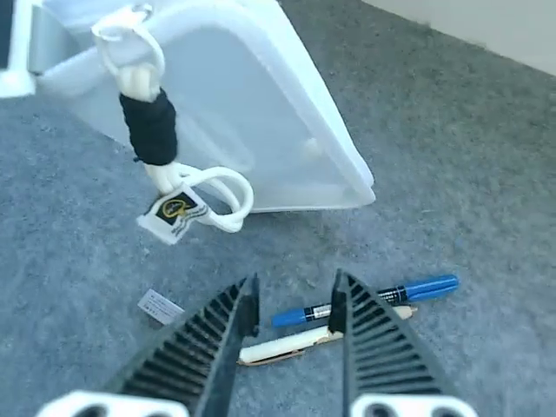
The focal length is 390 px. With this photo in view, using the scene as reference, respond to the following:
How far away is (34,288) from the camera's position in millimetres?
321

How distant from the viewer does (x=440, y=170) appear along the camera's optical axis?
34.8 centimetres

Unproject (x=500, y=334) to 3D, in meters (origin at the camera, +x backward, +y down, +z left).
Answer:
(-0.277, 0.088, -0.150)

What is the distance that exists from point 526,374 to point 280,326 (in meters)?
0.170

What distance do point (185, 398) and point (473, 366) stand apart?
9.81 inches

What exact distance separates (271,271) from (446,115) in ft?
0.740

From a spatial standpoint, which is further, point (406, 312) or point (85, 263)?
point (85, 263)

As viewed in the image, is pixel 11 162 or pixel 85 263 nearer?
pixel 85 263

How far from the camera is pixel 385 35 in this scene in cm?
44.0

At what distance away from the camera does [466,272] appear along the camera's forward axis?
0.987 ft

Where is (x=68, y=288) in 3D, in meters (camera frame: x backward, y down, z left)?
(-0.319, 0.065, 0.179)

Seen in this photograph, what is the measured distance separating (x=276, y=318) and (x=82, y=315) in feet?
0.505

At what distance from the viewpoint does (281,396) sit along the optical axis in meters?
0.269

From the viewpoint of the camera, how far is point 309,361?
0.278 m

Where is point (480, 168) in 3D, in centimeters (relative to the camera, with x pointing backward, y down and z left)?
(-34.6, -3.6, -17.0)

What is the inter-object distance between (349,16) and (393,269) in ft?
1.024

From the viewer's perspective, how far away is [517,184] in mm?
336

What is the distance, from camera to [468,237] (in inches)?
12.41

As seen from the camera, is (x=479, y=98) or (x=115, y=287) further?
(x=479, y=98)

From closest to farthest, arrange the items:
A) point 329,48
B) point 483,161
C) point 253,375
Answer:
1. point 253,375
2. point 483,161
3. point 329,48

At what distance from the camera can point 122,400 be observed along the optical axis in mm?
72

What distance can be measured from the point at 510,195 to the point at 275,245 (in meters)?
0.201

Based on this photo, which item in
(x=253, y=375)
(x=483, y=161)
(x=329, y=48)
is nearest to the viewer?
(x=253, y=375)
